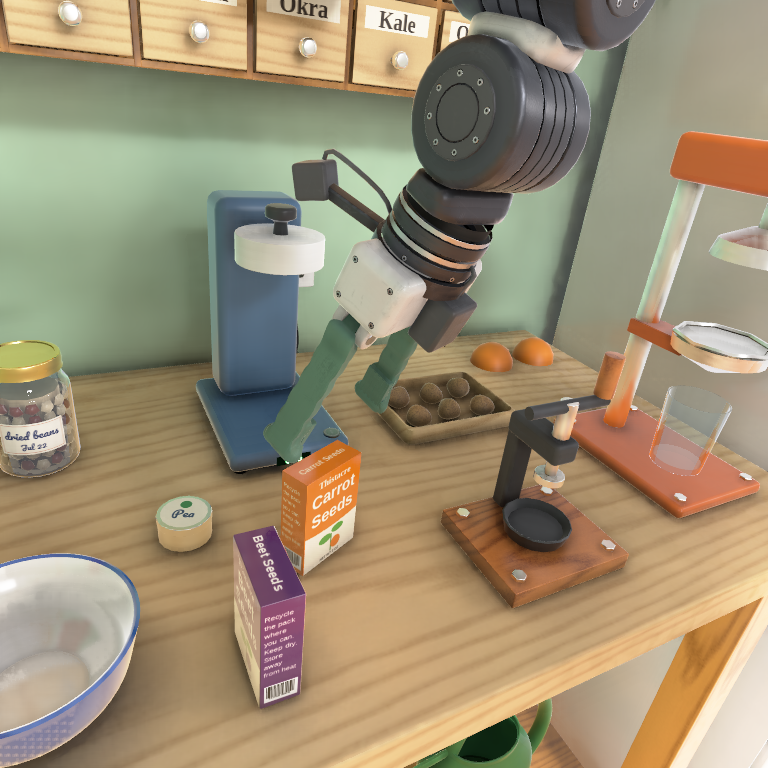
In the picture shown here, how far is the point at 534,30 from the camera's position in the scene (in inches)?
10.72

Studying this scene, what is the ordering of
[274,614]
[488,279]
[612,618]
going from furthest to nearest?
1. [488,279]
2. [612,618]
3. [274,614]

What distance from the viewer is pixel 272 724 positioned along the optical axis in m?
0.396

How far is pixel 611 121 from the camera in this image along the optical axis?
0.952m

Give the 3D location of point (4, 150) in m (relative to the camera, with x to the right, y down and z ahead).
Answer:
(-0.427, -0.263, 0.654)

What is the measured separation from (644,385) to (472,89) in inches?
31.15

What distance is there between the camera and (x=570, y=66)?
294 mm

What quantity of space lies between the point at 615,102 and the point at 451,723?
3.058 feet

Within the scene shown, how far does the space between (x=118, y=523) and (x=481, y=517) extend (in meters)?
0.352

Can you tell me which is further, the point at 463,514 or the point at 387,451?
the point at 387,451

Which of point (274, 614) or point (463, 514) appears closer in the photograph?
point (274, 614)

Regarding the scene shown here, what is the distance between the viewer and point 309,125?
0.792 m

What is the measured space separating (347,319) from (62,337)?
56.9cm

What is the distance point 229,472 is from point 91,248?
351mm

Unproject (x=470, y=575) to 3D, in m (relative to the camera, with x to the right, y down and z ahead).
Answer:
(0.080, 0.177, 0.538)

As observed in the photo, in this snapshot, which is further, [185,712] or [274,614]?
[185,712]

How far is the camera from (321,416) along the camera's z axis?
718 millimetres

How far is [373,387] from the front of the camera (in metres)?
0.499

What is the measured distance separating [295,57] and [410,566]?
1.722 ft

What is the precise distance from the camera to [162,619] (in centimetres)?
46.1

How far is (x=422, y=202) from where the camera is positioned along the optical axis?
32.1 cm

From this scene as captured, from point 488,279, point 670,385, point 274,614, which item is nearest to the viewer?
point 274,614

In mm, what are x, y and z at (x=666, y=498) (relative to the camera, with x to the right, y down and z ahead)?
(318, 129, 655)
